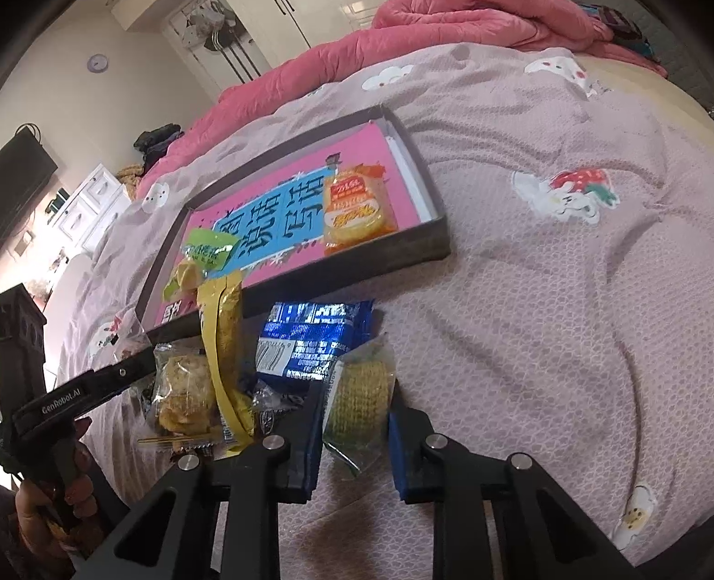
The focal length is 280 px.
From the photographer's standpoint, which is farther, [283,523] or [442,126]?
[442,126]

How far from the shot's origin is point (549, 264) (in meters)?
0.124

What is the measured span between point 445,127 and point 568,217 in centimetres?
15.3

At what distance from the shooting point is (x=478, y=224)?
162mm

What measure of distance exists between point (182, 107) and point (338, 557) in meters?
3.312

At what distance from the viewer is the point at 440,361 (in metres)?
0.124

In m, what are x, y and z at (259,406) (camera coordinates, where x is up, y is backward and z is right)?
(-0.057, -0.126, -0.049)

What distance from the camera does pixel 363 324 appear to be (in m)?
0.145

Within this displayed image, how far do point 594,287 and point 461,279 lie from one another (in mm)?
75

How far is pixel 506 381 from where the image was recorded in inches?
4.02

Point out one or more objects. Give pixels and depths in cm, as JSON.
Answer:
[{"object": "blue packet", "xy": [312, 338], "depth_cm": 13.9}, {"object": "shallow box", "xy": [432, 187], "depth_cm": 15.7}, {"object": "cracker packet", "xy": [184, 388], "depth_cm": 13.9}, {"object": "orange packet", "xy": [356, 209], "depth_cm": 17.2}, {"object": "yellow-green round snack", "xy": [361, 393], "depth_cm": 10.1}, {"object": "pink patterned bedspread", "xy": [565, 315], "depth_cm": 10.5}]

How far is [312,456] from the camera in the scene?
0.074 metres

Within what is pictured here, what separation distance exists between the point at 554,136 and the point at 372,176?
0.175 metres

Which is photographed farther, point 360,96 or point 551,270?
point 360,96

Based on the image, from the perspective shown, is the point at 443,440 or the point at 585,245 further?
the point at 585,245

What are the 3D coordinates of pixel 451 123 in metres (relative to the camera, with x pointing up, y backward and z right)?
(0.158, -0.222, 0.088)

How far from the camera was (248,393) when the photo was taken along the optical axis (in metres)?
0.141

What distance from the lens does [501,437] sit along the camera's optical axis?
91 mm
